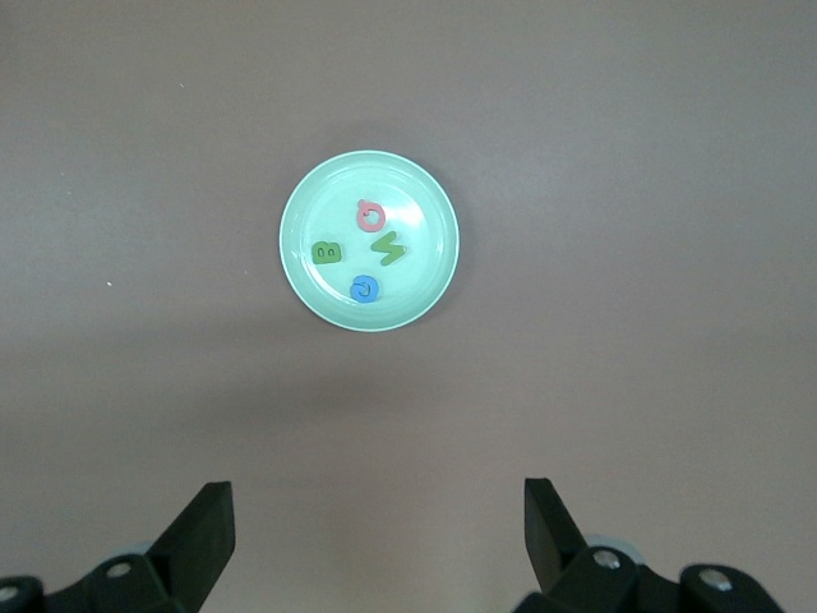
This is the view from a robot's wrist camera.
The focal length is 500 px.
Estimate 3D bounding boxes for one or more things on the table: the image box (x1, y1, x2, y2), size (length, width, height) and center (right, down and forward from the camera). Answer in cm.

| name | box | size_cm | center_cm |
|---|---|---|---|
| light green plate | [280, 151, 460, 332] | [19.6, 19.5, 1.5] | [-4.4, -7.2, 56.3] |

